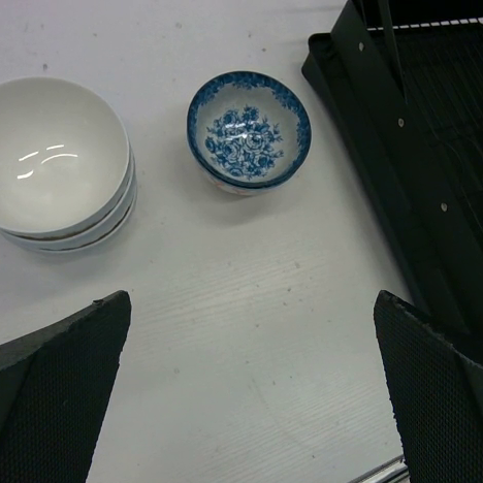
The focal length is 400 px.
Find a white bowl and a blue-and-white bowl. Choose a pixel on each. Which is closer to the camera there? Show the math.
White bowl: pixel (39, 149), depth ≈ 28.2 cm
Blue-and-white bowl: pixel (248, 123), depth ≈ 41.8 cm
Comparison: 28.2 < 41.8
Answer: white bowl
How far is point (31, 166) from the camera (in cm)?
27.9
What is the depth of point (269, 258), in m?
0.417
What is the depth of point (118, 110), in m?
0.423
